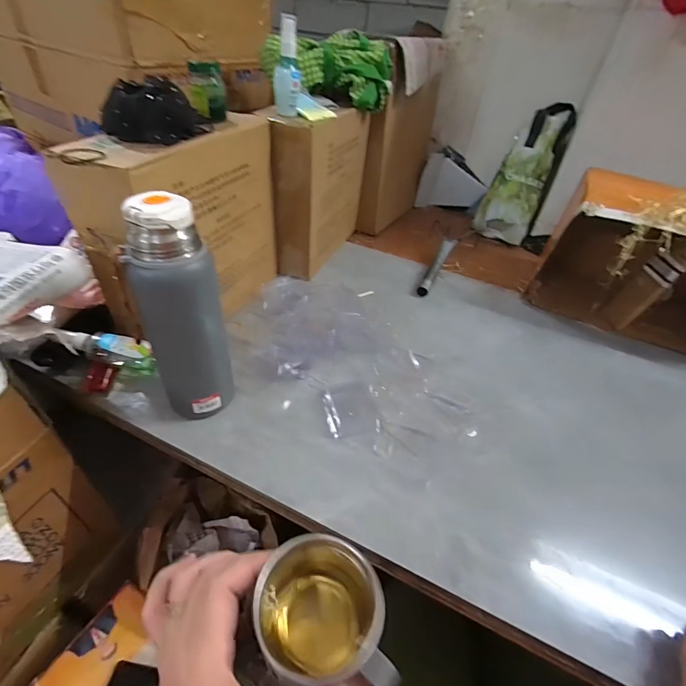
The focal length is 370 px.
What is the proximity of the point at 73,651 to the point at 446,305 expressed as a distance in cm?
78.5

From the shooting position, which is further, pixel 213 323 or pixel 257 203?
pixel 257 203

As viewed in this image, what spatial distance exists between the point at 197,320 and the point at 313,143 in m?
0.359

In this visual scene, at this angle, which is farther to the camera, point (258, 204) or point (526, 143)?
point (526, 143)

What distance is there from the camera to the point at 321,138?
23.79 inches

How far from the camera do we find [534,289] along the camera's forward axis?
2.557 feet

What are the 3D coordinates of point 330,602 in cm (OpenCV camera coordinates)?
(-0.8, 16.5, 23.5)

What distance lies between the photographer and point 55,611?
1.869 ft

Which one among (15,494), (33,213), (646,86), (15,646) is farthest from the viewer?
(646,86)

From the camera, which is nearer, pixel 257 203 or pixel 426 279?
pixel 257 203

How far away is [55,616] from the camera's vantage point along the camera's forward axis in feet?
1.871

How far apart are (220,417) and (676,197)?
806 mm

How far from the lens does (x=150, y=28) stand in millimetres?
584

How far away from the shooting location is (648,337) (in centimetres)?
75.7

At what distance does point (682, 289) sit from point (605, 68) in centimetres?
52.9

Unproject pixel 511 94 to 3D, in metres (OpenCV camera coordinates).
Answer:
(0.444, -0.655, 0.972)

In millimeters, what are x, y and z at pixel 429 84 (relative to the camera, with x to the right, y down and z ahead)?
(212, -637, 908)

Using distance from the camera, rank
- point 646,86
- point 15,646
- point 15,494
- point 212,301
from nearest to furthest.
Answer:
point 212,301 → point 15,494 → point 15,646 → point 646,86

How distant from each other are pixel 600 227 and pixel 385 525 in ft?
1.934

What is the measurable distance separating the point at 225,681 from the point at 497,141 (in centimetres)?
123.0

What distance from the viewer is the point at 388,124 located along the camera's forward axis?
0.796 meters

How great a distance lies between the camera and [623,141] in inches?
33.14

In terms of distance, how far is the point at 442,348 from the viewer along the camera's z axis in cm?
63.3
